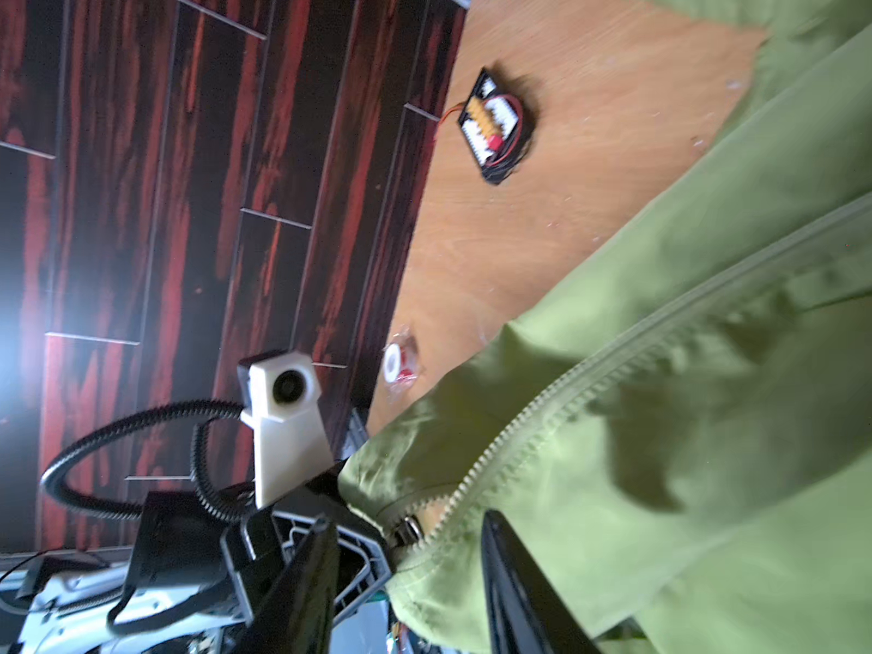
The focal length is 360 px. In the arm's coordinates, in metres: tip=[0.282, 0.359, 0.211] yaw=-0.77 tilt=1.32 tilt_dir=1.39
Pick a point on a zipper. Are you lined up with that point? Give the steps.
Zipper: at (413, 541)
Spot straight below the gripper: (787, 524)
Error right in the picture ≈ -0.065 m
Error up in the picture ≈ -0.005 m
Picture right, in the arm's axes = (cos(yaw), sin(yaw)) = (cos(-0.77), sin(-0.77)) = (0.718, -0.696)
Picture up, in the arm's axes = (-sin(yaw), cos(yaw)) = (0.696, 0.718)
Move = error right × picture right + error up × picture up = -0.065 × (0.718, -0.696) + (-0.005) × (0.696, 0.718) = (-0.050, 0.042) m
Target = tip + move = (0.282, 0.359) + (-0.050, 0.042) = (0.232, 0.401) m
Distance to move = √((-0.050)² + 0.042²) = 0.065 m
Lined up (within 0.02 m)? 0.065 ≥ 0.02, so no
